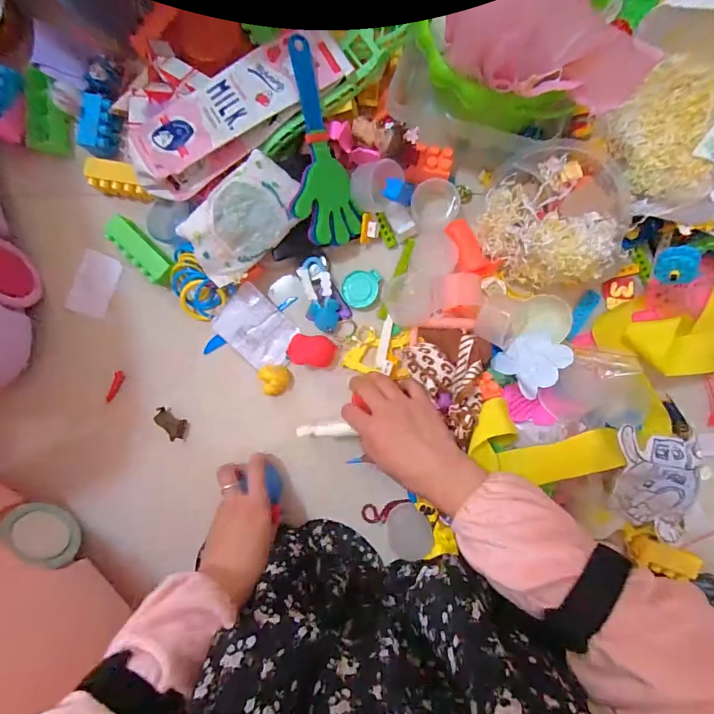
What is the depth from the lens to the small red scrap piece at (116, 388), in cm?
47.5
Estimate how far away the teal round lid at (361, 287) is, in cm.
44.5
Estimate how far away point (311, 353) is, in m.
0.43
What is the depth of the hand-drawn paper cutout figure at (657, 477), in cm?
38.8
